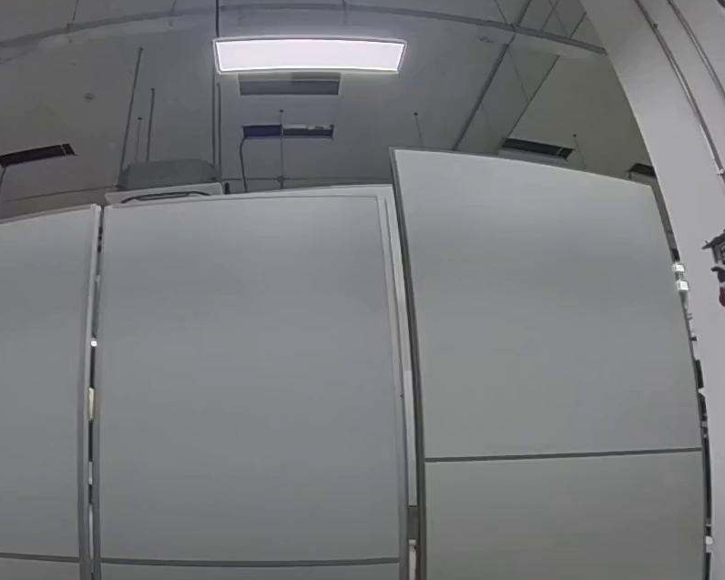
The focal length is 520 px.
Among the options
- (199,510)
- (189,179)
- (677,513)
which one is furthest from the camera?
(189,179)

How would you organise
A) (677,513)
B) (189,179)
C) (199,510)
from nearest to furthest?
(199,510)
(677,513)
(189,179)

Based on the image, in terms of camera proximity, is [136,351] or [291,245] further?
[291,245]

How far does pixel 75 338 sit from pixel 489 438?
139.2 centimetres

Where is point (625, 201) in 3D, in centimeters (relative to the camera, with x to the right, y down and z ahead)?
(111.1, -42.3, 206.5)

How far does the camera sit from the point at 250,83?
6292 millimetres

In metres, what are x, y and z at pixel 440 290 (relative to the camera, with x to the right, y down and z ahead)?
(0.261, -0.003, 1.752)

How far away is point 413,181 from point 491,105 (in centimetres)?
543.5

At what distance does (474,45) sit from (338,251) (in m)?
5.321

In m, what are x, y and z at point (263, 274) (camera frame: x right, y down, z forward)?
(-0.320, -0.055, 1.695)

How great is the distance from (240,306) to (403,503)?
0.811 metres

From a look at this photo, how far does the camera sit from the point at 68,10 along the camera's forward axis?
4.405 m

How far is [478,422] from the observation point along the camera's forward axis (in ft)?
5.268

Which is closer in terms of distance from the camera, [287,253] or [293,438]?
[293,438]

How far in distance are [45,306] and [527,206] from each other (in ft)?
5.810

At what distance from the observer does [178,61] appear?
561.4 centimetres

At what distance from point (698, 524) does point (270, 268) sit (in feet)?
6.073

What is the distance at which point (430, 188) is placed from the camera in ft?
6.230

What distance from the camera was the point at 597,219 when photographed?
1994 millimetres

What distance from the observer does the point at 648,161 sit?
311.79 inches

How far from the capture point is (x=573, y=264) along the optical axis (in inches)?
74.44

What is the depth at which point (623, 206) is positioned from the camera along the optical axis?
205.3 cm

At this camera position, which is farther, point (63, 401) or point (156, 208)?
point (156, 208)
